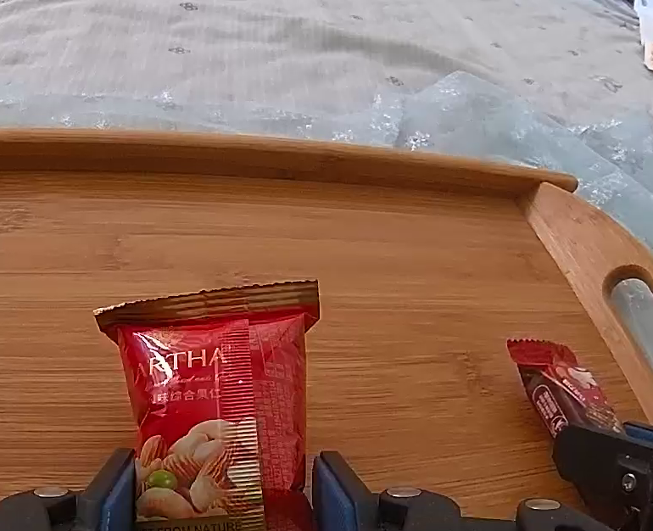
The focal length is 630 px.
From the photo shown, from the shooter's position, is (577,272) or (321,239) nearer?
(321,239)

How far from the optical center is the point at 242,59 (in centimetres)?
42.1

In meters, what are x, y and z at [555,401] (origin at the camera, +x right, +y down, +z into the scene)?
(0.083, 0.047, 0.214)

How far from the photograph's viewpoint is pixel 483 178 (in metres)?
0.332

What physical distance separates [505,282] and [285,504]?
7.17 inches

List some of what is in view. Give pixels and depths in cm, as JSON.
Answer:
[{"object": "wooden tray", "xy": [33, 252], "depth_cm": 22.5}, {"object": "red nut snack packet", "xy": [215, 405], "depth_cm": 14.4}, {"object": "grey bedsheet", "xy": [109, 6], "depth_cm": 44.7}, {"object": "chocolate bar", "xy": [563, 388], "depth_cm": 21.7}]

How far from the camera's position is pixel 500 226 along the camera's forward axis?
0.322m

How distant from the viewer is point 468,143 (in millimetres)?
381

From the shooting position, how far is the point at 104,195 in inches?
10.20

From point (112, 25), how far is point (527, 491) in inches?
15.93

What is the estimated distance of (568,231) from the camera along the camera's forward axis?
0.317 meters

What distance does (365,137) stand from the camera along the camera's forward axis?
0.358 meters

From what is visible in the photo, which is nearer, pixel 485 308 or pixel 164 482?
pixel 164 482

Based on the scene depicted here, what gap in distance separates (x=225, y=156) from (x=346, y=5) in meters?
0.393

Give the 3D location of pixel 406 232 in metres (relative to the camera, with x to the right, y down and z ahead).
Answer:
(0.037, -0.015, 0.295)

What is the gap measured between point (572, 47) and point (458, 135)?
482mm

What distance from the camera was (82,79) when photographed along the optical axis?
35.5 cm

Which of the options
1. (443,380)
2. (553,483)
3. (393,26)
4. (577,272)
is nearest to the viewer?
(553,483)
